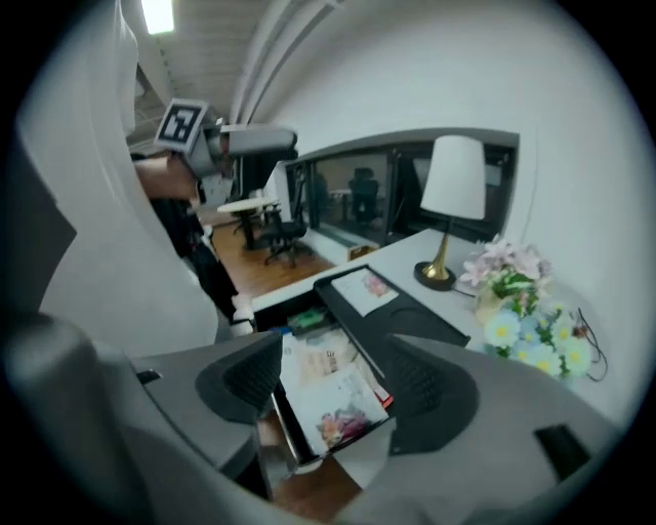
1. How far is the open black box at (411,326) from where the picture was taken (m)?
0.200 meters
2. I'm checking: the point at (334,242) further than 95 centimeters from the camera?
Yes
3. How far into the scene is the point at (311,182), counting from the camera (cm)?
231.5 centimeters
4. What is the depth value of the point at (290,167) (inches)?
99.9 inches
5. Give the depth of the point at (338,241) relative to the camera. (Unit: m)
2.224 meters
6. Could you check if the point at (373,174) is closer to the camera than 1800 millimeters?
Yes
